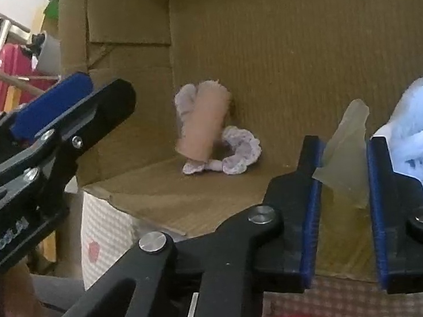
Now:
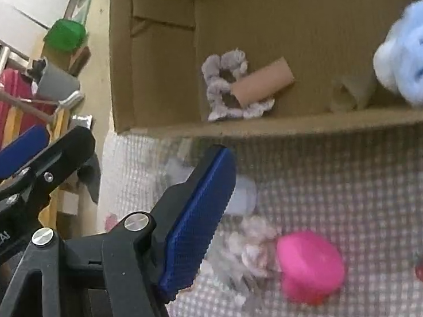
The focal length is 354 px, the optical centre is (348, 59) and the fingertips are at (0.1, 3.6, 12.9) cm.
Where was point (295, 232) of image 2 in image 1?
[285, 316]
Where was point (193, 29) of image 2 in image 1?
[168, 45]
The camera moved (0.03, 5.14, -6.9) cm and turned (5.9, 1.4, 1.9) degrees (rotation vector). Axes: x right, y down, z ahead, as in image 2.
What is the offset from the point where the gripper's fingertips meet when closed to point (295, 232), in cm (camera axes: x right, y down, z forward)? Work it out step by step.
Same point in image 1: (285, 316)
Lens distortion: too large to triangulate
Depth by eye ≈ 20.7 cm
Right of the camera ≈ -3.4 cm
Down from the camera ≈ 11.2 cm
Offset = (right, down, depth) − fingertips = (-3.4, 11.2, 20.7) − (0.1, 3.6, 12.9) = (-3.5, 7.6, 7.8) cm
Between the fingers? no
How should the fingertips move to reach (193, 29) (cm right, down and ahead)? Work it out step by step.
Same point in image 1: (168, 45)
Lens distortion: large, but it mostly cancels out here
Corrected for the turn = (168, 45) rotated by (-5.9, -1.4, -1.9) degrees = (157, 88)
Disparity in y = 88 − 29 = 59 px
Pixels from centre = 88 − 59 = 29 px
Depth = (focal length × move down − pixels from centre × move ahead) / disparity = (354 × 5.14 − 29 × (-6.9)) / 59 = (1819.56 − (-200.1)) / 59 = 2019.66 / 59 = 34.2 cm
Right of the camera ≈ -16.1 cm
Down from the camera ≈ -3.1 cm
Offset = (right, down, depth) − fingertips = (-16.1, -3.1, 34.2) − (0.1, 3.6, 12.9) = (-16.2, -6.7, 21.3) cm
Between the fingers? no
